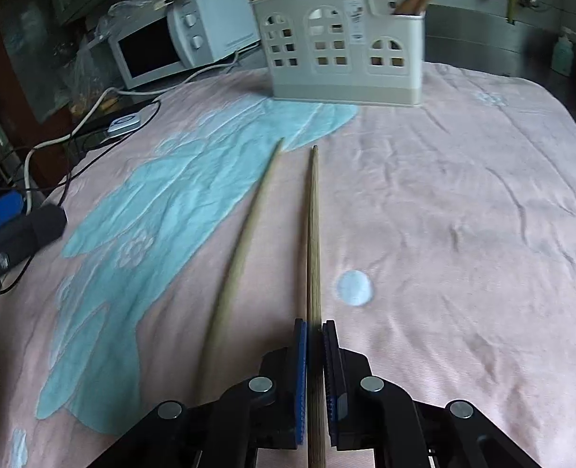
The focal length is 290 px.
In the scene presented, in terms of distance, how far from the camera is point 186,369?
13.6 centimetres

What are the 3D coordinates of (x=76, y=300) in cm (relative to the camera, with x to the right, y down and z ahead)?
(-17.9, 5.0, 19.2)

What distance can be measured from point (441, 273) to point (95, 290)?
0.805 ft

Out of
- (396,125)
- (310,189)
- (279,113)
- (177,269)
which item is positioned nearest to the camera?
(177,269)

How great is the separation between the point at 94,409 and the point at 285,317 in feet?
0.45

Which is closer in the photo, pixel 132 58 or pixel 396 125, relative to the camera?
pixel 396 125

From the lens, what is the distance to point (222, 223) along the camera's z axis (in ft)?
0.68

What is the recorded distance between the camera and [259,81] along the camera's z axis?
449 mm

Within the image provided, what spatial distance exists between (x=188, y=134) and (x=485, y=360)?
0.38 m

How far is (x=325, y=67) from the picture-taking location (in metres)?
0.29

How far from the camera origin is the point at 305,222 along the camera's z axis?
0.19m

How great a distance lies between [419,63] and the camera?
0.824 feet

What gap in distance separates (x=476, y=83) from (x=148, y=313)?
1.605ft

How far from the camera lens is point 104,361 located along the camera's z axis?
14.8cm

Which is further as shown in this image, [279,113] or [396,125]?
[279,113]

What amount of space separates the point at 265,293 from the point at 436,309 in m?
0.09

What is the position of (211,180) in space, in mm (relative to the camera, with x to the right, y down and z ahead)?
(-69, -48, 251)

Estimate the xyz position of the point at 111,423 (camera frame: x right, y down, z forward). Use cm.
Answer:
(-10.5, 10.5, 11.9)

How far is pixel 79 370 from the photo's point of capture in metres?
0.15

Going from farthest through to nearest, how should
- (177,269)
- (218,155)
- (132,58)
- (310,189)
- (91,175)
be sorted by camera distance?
(132,58), (91,175), (218,155), (310,189), (177,269)

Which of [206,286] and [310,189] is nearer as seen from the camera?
[206,286]

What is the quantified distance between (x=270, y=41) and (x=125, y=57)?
0.85 metres

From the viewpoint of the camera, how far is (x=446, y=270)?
0.14 meters
